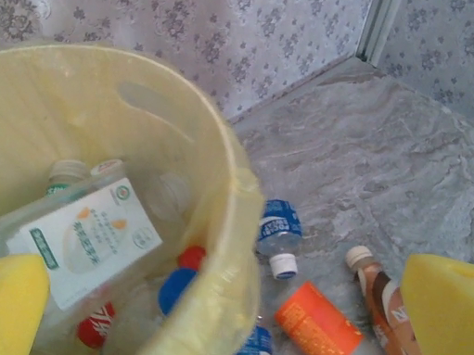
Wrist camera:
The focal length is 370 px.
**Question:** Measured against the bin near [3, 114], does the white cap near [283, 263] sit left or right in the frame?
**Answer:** right

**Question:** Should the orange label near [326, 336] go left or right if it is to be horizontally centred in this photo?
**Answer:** left

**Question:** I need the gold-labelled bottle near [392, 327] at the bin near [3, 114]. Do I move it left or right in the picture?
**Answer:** left

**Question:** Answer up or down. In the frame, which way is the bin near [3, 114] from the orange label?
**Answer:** up

